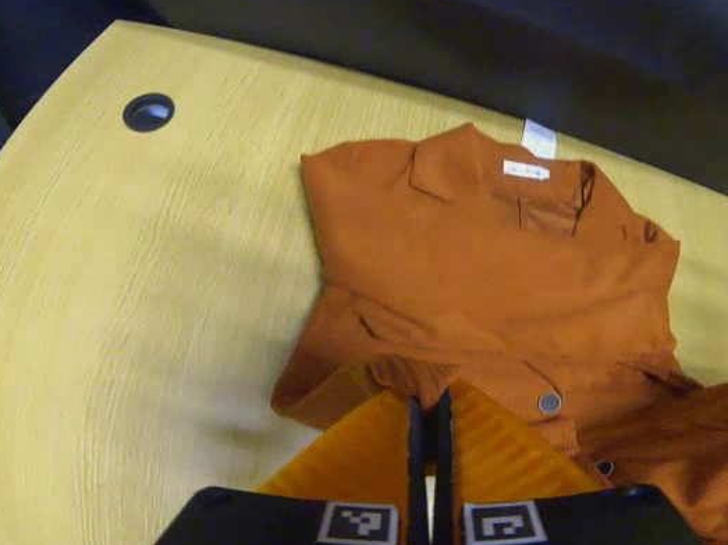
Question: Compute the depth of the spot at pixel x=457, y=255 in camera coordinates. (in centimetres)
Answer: 37.6cm

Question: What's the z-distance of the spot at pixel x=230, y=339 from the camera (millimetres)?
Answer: 340mm

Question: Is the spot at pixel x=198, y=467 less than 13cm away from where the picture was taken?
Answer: no

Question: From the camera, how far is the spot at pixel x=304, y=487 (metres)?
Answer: 0.095m

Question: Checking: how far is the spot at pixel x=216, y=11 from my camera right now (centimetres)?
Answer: 37.5cm

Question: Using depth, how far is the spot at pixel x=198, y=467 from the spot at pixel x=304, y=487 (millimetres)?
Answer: 255mm

